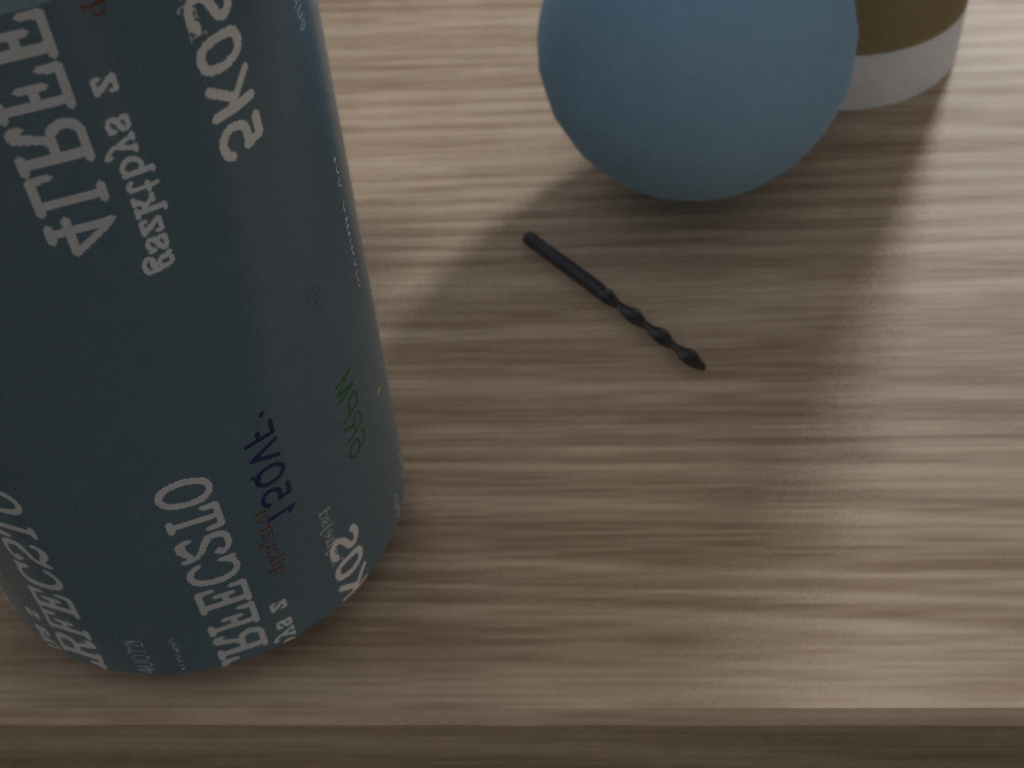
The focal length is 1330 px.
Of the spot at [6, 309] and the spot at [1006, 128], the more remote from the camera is the spot at [1006, 128].
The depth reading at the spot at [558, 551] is 23 centimetres.
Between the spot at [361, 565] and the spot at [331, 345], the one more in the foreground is the spot at [331, 345].
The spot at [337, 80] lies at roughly 34 centimetres from the camera.
